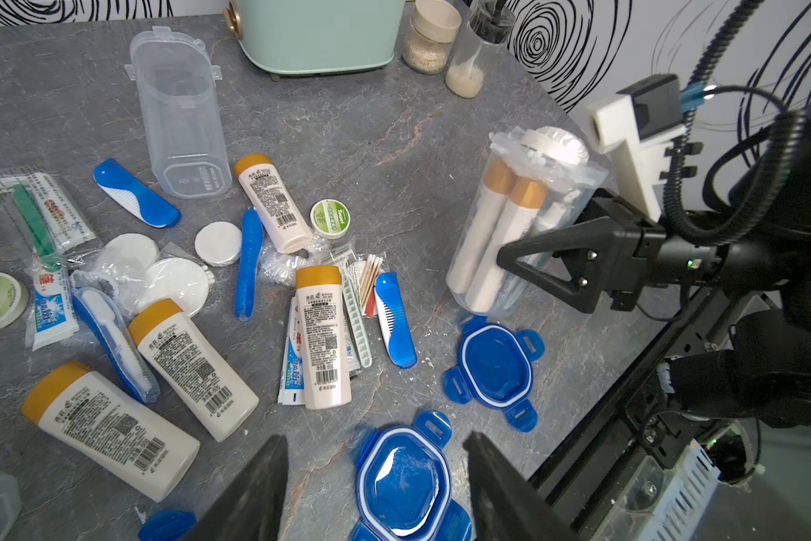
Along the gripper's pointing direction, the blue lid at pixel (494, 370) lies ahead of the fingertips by 0.19m.
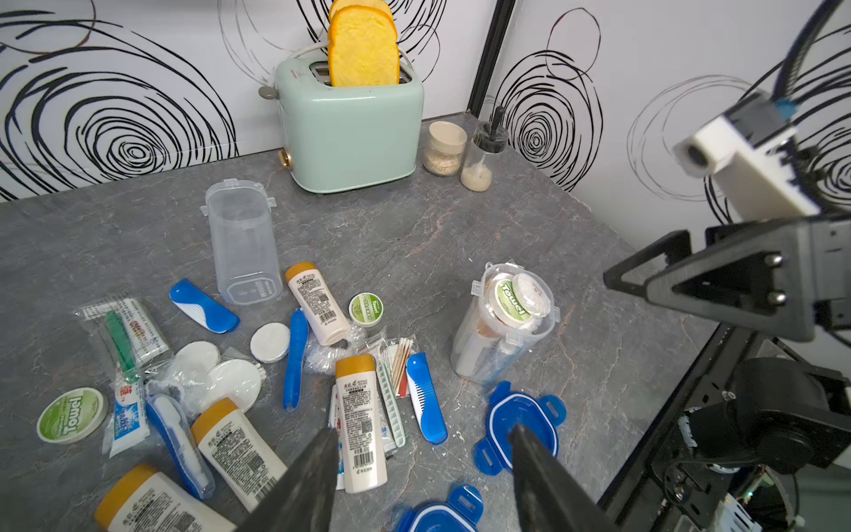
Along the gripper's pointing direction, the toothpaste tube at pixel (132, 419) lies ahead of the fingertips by 0.12m.
